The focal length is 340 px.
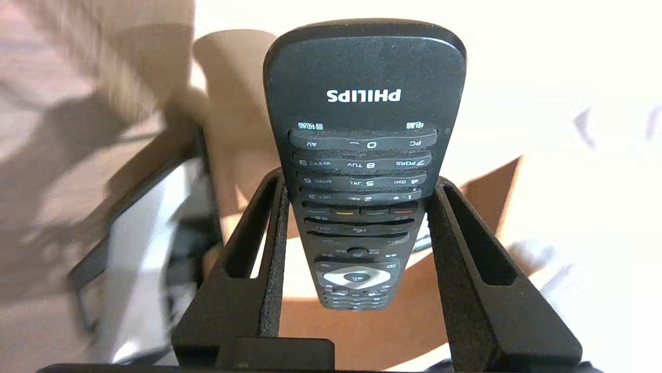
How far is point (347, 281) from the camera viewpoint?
147mm

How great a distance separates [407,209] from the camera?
110 mm

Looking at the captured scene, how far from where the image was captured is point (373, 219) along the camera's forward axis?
114mm
